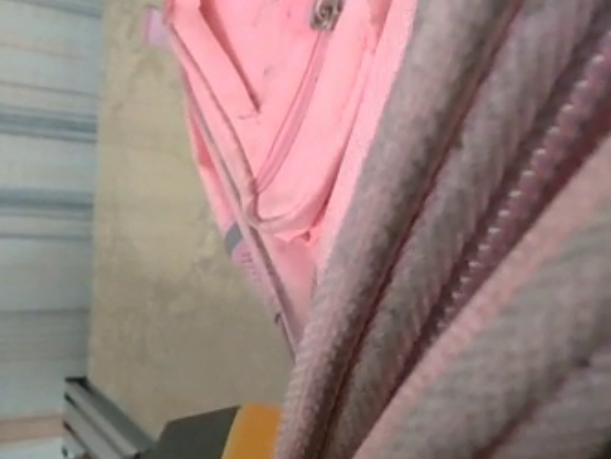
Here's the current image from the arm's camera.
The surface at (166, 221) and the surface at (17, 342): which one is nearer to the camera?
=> The surface at (166, 221)
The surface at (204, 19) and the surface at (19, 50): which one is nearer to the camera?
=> The surface at (204, 19)
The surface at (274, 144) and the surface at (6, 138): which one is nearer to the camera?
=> The surface at (274, 144)
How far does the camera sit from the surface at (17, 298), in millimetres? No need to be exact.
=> Approximately 692 millimeters
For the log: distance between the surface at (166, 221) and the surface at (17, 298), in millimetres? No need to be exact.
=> Approximately 250 millimeters
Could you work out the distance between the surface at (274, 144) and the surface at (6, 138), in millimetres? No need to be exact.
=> Approximately 505 millimeters
